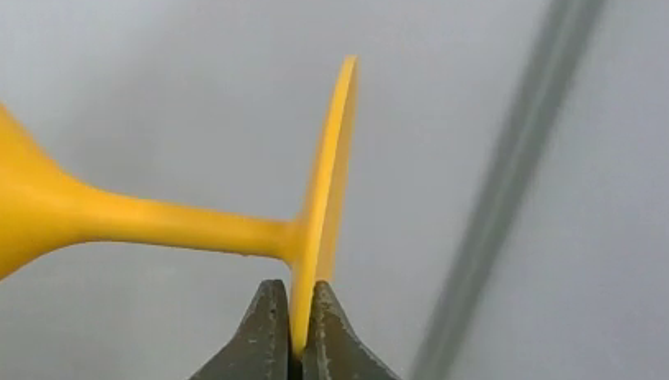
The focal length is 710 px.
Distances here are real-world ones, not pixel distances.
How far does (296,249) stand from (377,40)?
0.391m

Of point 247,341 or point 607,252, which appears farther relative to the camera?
point 607,252

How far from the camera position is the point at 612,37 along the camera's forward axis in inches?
19.72

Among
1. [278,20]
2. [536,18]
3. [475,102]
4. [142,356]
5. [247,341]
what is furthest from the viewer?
[142,356]

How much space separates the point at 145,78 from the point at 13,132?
14.01 inches

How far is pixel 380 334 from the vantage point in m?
0.714

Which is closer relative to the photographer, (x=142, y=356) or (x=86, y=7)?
(x=86, y=7)

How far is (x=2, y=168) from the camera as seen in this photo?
0.131m

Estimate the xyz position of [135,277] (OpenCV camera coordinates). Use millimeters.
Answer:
(-168, 73, 589)

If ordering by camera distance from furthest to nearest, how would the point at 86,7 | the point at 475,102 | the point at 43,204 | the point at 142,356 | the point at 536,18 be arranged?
1. the point at 142,356
2. the point at 475,102
3. the point at 536,18
4. the point at 86,7
5. the point at 43,204

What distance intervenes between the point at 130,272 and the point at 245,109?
178 mm

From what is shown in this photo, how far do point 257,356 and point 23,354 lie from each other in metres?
0.584

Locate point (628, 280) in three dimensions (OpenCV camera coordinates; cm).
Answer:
(20.1, 6.2, 49.2)

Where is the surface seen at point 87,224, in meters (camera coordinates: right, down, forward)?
(-0.049, 0.007, 0.138)

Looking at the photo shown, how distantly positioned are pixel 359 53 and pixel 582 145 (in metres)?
0.179

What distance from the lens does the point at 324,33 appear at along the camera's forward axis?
1.631 feet

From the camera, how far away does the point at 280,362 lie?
0.324ft

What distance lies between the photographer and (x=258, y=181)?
56.0 cm

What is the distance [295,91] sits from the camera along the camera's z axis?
519 millimetres

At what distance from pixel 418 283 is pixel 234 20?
0.326 metres

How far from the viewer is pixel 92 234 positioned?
0.140 metres

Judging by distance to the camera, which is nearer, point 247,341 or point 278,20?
point 247,341

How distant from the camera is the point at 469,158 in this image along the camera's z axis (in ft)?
1.970
